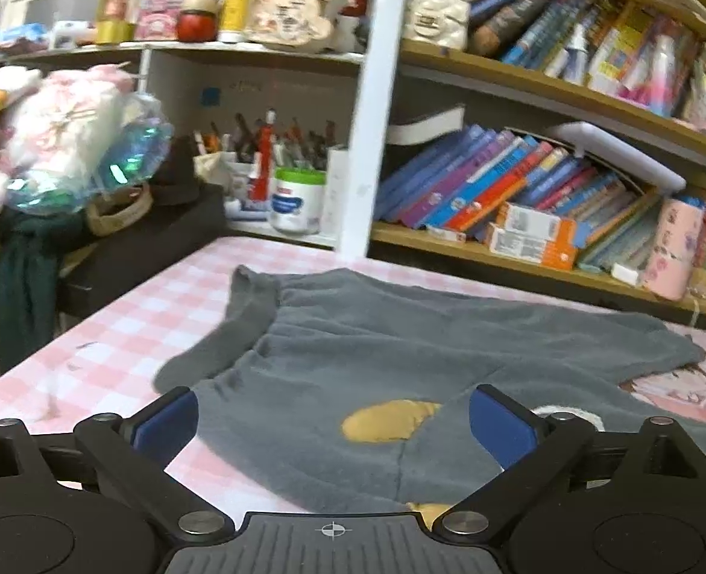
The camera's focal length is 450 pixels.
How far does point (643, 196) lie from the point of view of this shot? The camera is 65.4 cm from point (643, 196).
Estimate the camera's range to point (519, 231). It's about 65.4 cm away.
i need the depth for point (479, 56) I'd estimate 57.2 cm.
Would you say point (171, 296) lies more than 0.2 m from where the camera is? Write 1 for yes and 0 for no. 1
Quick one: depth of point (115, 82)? I'd say 47.4 cm.
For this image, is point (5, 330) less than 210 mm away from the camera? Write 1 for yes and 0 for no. 0
